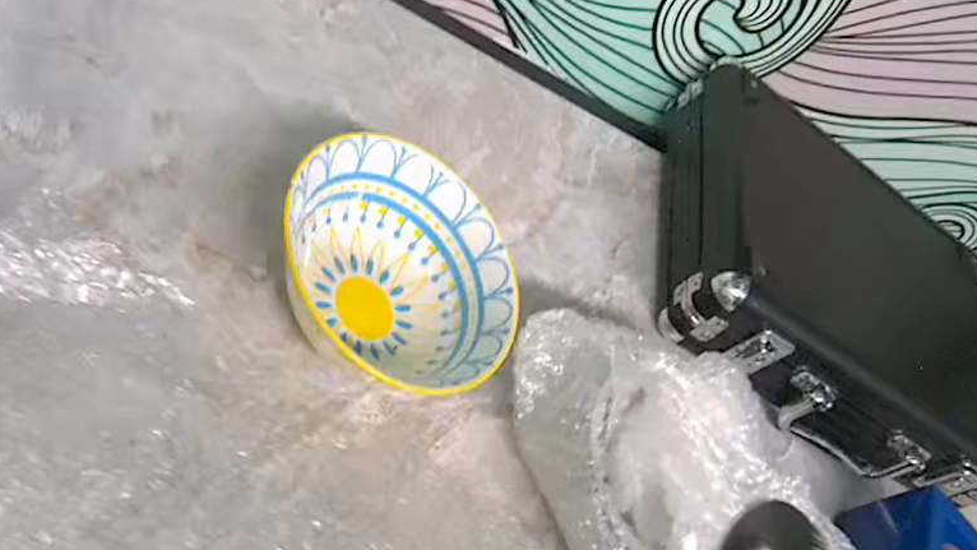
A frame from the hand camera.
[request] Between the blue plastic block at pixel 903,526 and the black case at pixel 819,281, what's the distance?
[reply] 149mm
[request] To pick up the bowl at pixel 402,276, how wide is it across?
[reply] 108mm
